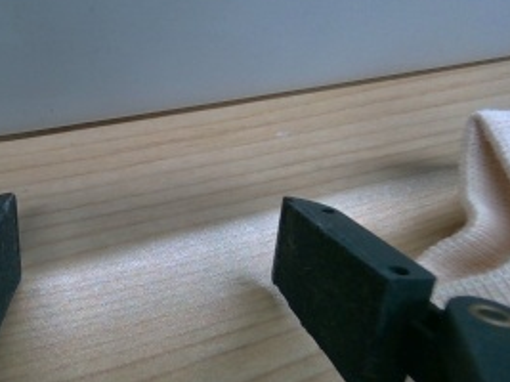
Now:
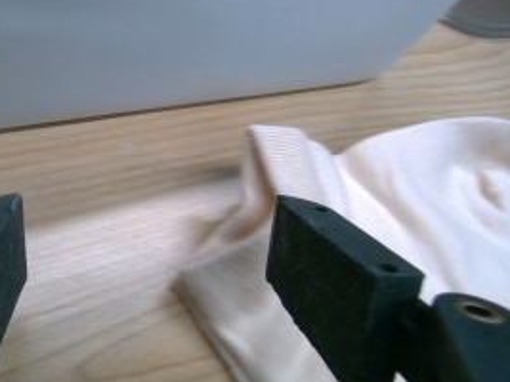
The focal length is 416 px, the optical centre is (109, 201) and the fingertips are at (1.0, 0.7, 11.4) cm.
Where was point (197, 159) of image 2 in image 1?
[372, 151]
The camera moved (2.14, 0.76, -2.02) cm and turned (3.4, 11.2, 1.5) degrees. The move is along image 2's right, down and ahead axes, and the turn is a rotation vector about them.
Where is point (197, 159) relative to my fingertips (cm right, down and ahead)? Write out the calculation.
Same point in image 1: (372, 151)
Lens distortion: small
With the camera's turn undone = (372, 151) rotated by (-3.4, -11.2, -1.5) degrees = (268, 174)
Disparity in x = 268 - 197 = 71 px
Pixels from centre = 268 - 109 = 159 px
Depth = (focal length * move right - pixels from centre * move ahead) / disparity = (416 * 2.14 - 159 * (-2.02)) / 71 = (890.24 - (-321.18)) / 71 = 1211.42 / 71 = 17.1 cm
Right of the camera = (x - centre x) * depth / focal length = (197 - 109) * 17.1 / 416 = 3.6 cm
Down from the camera = (y - centre y) * depth / focal length = (159 - 201) * 17.1 / 416 = -1.7 cm
From the fingertips = (right, down, depth) - fingertips = (3.6, -1.7, 17.1) - (1.0, 0.7, 11.4) = (2.6, -2.4, 5.7) cm
Would the fingertips close on that exact spot? no
